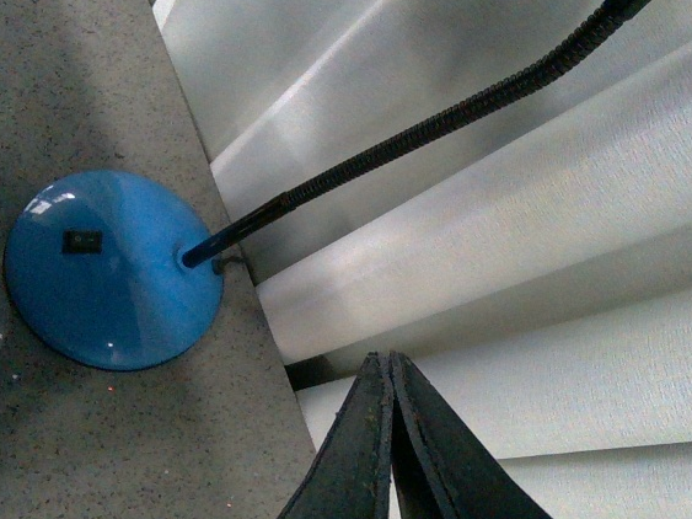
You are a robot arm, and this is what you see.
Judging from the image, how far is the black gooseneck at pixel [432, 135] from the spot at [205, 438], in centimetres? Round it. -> They're about 25 centimetres apart.
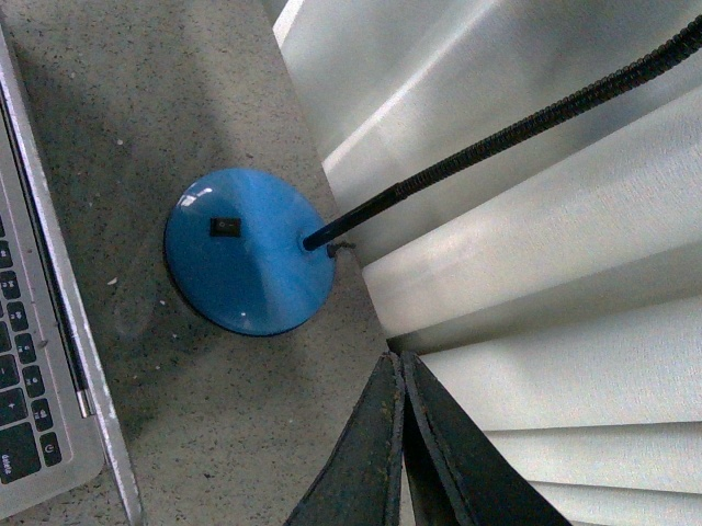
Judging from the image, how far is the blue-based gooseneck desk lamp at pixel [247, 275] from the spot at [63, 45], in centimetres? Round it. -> They're about 22 centimetres apart.
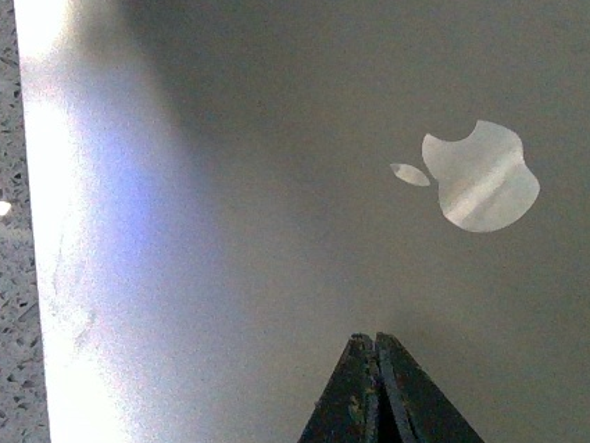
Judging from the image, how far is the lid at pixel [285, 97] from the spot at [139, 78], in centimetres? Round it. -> They're about 4 centimetres apart.
